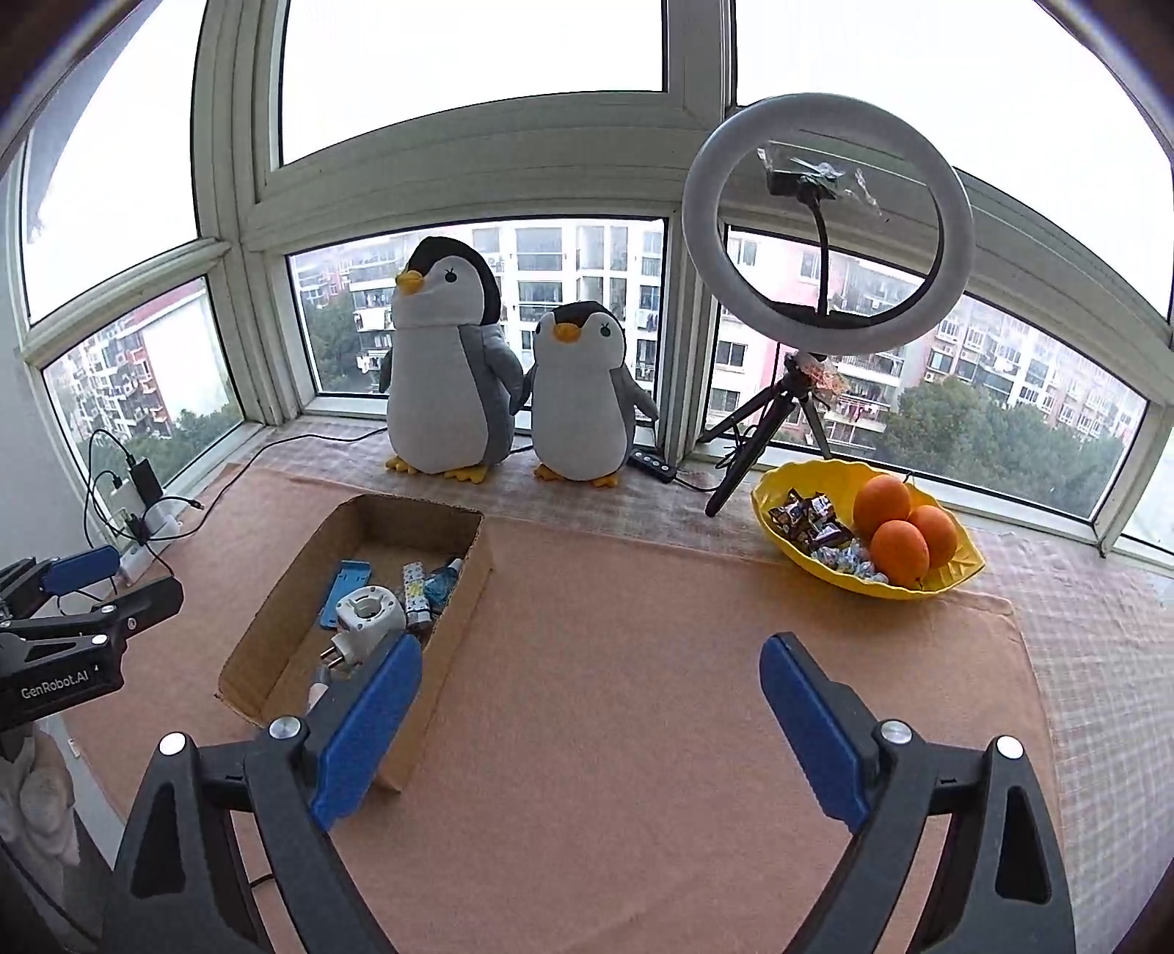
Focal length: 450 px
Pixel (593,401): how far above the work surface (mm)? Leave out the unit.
112
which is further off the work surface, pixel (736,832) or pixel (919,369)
pixel (919,369)
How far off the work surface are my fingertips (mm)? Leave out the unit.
224
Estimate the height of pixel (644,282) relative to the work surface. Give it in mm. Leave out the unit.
227
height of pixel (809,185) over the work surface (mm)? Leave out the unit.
372
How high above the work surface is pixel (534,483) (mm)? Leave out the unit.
0
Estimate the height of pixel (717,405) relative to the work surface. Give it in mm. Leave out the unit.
70
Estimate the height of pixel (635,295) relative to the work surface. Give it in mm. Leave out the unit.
208
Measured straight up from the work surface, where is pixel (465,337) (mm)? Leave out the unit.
178
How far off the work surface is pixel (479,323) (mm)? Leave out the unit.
188
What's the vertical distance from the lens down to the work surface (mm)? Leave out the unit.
334
